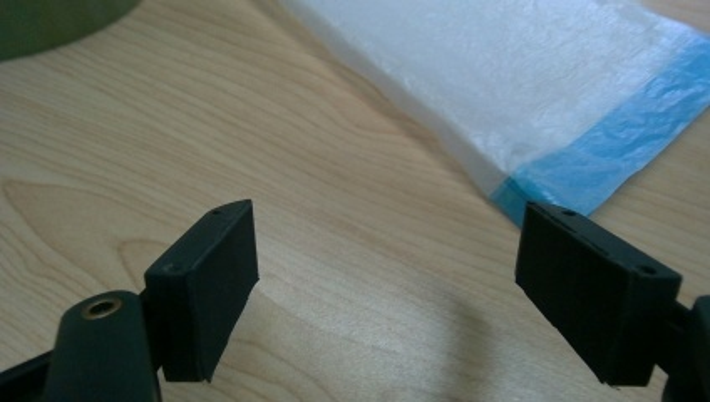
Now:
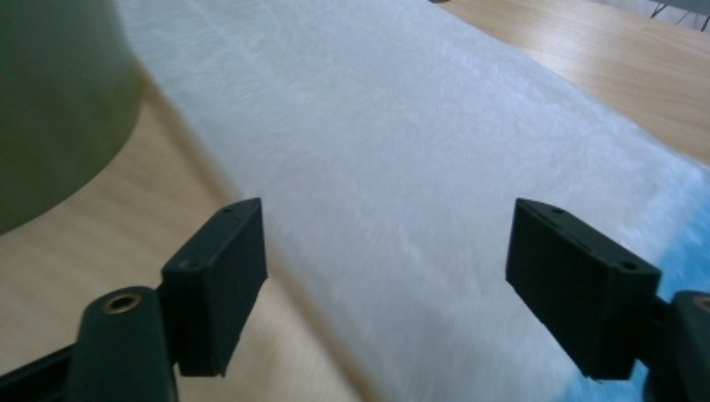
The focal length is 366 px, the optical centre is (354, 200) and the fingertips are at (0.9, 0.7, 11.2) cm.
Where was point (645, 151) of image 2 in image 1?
[648, 20]
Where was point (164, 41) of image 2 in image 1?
out of view
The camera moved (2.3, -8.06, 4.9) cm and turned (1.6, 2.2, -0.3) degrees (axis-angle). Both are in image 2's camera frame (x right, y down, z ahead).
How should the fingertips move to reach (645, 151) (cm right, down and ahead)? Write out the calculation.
Same point in image 1: (648, 20)
Lens distortion: small
Without the rotation = (648, 20) rotated by (-1.6, -2.2, 0.3) degrees = (623, 39)
Shift in y = 39 - 151 = -112 px
Pixels from centre = 39 - 200 = -161 px
Depth = (focal length * move down - pixels from centre * move ahead) / shift = (366 * (-8.06) - (-161) * 4.9) / (-112) = (-2949.96 - (-788.9)) / (-112) = -2161.06 / (-112) = 19.3 cm
Right of the camera: about 15.6 cm
Down from the camera: about -2.6 cm
Offset = (right, down, depth) - fingertips = (15.6, -2.6, 19.3) - (0.9, 0.7, 11.2) = (14.7, -3.3, 8.1) cm
Between the fingers? no
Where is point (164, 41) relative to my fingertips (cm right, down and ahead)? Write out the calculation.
Same point in image 1: out of view, so can't triangulate
Depth by eye: about 22.6 cm
Right of the camera: about -11.8 cm
Down from the camera: about -10.0 cm
Offset = (right, down, depth) - fingertips = (-11.8, -10.0, 22.6) - (0.9, 0.7, 11.2) = (-12.7, -10.7, 11.4) cm
Between the fingers? no
